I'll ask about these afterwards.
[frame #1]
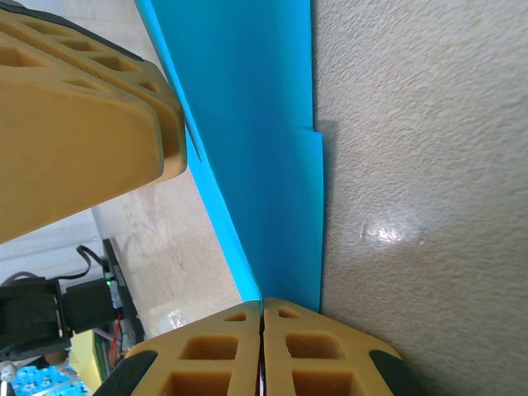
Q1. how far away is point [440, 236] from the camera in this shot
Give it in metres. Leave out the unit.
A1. 0.053

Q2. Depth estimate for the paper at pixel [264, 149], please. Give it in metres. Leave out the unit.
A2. 0.075

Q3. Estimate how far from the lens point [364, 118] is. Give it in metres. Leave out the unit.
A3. 0.062

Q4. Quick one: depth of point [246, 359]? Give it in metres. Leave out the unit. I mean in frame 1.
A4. 0.061

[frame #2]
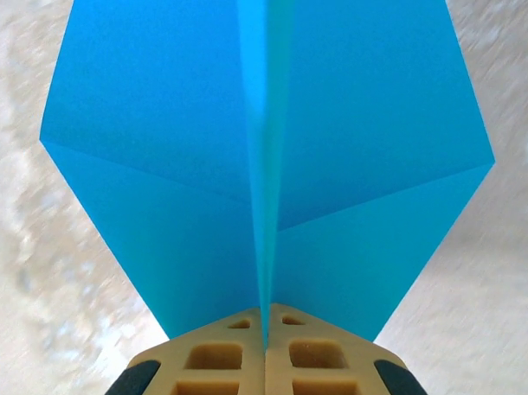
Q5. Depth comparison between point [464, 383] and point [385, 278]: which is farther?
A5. point [464, 383]

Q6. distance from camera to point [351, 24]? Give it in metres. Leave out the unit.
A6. 0.076

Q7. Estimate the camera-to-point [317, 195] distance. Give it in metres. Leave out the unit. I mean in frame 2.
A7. 0.079

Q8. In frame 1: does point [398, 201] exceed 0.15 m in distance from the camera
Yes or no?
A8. no

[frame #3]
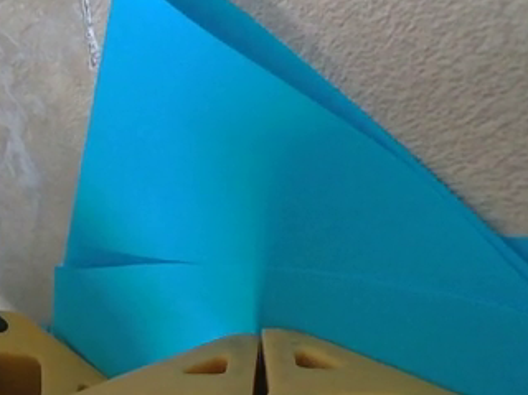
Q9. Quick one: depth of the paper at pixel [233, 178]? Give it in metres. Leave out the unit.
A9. 0.084

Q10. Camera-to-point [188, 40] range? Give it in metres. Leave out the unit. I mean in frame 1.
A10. 0.068

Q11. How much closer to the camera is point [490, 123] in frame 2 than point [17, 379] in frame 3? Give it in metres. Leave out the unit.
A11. 0.026

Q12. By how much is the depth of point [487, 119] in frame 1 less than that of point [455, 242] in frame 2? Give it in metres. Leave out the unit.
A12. 0.064

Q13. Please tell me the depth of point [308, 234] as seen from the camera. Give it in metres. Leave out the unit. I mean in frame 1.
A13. 0.077

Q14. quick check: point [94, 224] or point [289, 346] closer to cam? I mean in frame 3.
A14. point [289, 346]

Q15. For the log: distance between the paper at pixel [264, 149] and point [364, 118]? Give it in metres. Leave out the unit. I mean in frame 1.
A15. 0.023

